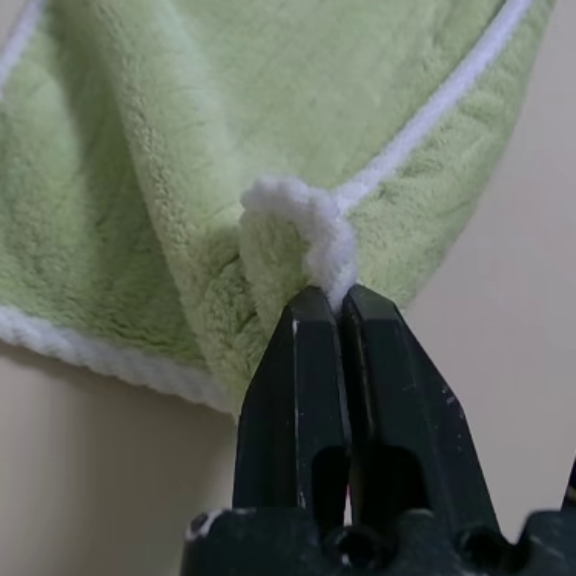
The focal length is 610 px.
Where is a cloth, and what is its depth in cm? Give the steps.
Position in the image: (243, 105)
Opposite edges: (16, 30), (482, 186)
Size in the image = sqrt((482 - 16)^2 + (186 - 30)^2) = 491 px
Physical size ≈ 17.3 cm
Depth = focal length * physical size / size in the image = 610 * 17.3 / 491 = 21.5 cm
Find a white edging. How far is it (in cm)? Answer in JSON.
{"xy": [315, 211], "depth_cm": 12.4}
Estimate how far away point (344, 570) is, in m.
0.060
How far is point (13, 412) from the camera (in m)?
0.169
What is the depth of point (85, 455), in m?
0.168
